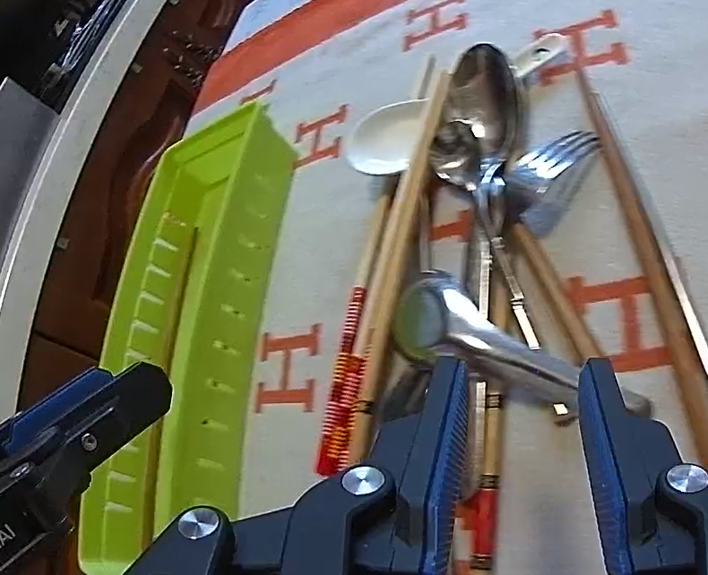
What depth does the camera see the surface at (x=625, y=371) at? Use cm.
17.4
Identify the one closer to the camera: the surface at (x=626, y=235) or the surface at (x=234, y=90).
surface at (x=626, y=235)
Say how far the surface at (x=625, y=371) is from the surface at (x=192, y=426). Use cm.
20.4
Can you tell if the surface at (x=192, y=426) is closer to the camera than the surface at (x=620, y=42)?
No
